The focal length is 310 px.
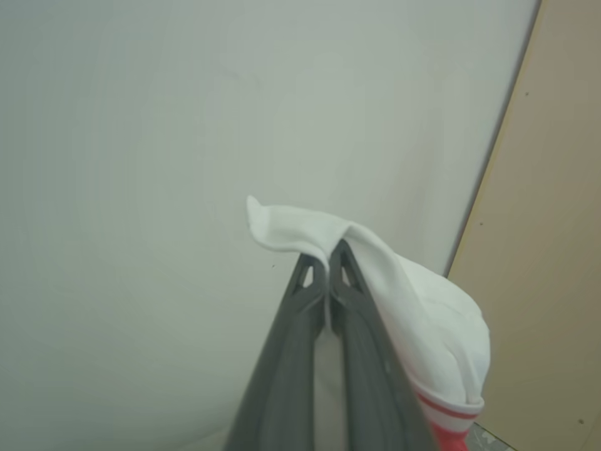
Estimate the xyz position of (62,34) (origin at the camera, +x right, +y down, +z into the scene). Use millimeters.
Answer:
(-257, -207, 333)

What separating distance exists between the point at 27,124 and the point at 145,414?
1.523 feet

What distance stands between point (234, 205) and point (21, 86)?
0.966 feet

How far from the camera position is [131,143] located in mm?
404

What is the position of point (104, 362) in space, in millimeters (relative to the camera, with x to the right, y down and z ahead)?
(-287, 201, 441)

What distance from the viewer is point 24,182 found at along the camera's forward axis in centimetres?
34.0

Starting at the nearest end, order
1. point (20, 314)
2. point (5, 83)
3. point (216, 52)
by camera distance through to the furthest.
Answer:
1. point (5, 83)
2. point (20, 314)
3. point (216, 52)

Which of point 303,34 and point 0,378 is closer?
point 0,378

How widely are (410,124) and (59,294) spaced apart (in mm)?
713

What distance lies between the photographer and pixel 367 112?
651 mm

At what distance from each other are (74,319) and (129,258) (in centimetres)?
10.3

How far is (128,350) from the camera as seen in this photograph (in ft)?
1.52

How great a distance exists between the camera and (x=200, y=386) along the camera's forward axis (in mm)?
568

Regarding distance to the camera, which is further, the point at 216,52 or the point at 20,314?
the point at 216,52

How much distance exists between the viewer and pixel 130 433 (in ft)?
1.62

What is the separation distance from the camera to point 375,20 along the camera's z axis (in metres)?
0.61

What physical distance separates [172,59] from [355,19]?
36.8 centimetres

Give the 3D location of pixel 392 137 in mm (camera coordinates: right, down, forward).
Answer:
(202, -194, 670)

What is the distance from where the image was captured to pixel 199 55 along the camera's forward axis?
43.2 cm

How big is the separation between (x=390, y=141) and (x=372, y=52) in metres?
0.18

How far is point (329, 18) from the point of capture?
1.798 feet

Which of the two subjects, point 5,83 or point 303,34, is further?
point 303,34

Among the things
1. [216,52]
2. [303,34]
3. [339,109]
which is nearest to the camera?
[216,52]
